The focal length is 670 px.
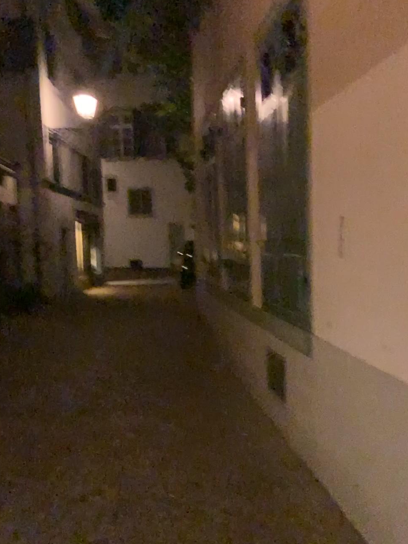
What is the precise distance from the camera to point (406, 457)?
254 cm

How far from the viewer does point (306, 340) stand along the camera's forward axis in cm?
436

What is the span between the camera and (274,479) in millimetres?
3978

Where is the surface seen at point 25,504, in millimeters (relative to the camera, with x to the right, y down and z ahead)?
(-1021, 1332, 3749)

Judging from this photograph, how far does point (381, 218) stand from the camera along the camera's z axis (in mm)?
2739

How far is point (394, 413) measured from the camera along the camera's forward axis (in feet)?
8.73

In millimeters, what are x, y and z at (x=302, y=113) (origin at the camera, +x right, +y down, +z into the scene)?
(584, -931, 4043)

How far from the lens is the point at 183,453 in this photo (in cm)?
447

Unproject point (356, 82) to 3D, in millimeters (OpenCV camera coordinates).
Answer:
(664, -824, 2994)

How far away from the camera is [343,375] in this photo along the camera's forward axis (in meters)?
3.32

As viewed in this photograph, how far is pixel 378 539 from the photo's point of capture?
2910 mm

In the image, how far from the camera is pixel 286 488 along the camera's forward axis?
3.83 metres
